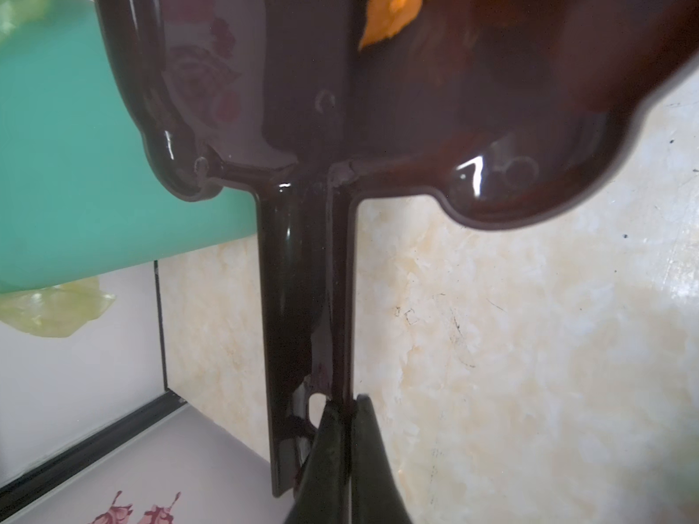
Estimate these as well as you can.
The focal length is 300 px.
Tell me which of the point at (405, 411) and the point at (331, 191) is more distant from the lens. The point at (405, 411).
5.6 in — is the point at (524, 361) closer than that to the camera? No.
What's the camera's distance to the point at (415, 471)? 13.1 in.
How far does the point at (162, 36) lie from the point of view of this shot? 3.6 in.
Estimate the distance between the camera and the point at (162, 156). 3.8 in.
How far from the camera would you say the point at (686, 266) is? 7.7 in.
how far between the point at (405, 411) and the point at (524, 361) 5.2 in.
